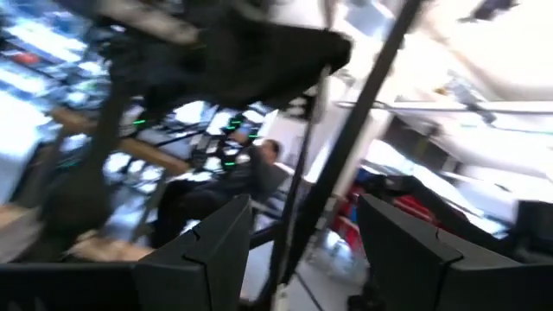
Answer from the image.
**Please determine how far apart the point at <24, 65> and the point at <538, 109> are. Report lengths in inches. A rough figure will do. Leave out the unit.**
201

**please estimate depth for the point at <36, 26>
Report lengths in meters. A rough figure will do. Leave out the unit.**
2.70

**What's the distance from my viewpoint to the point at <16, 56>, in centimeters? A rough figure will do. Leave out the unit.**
264

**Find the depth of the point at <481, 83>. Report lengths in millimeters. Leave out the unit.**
3026

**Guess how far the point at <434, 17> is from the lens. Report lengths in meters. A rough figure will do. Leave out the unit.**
2.70

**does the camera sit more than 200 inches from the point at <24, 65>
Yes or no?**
No

